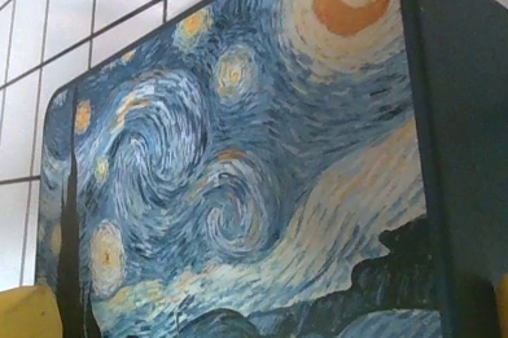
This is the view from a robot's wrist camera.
Q1. The box at column 235, row 193 — depth? Reply in plain English.
A1. The camera is 12 cm from the box at column 235, row 193.

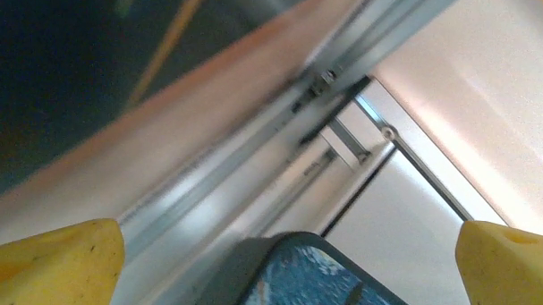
Q2. The box at column 313, row 285 — depth? Reply in plain English.
A2. The camera is 11 cm from the box at column 313, row 285.

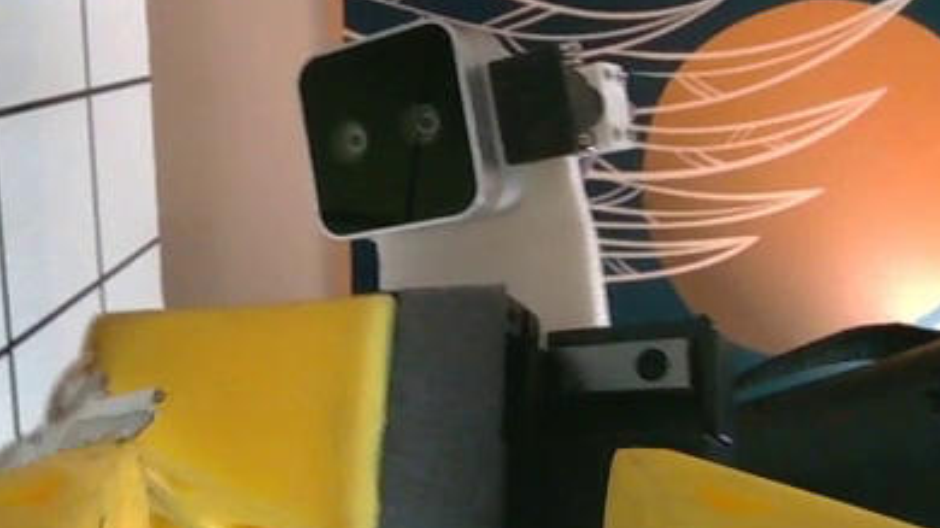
Q3. The key at column 97, row 408 — depth? Reply in plain English.
A3. The camera is 12 cm from the key at column 97, row 408.

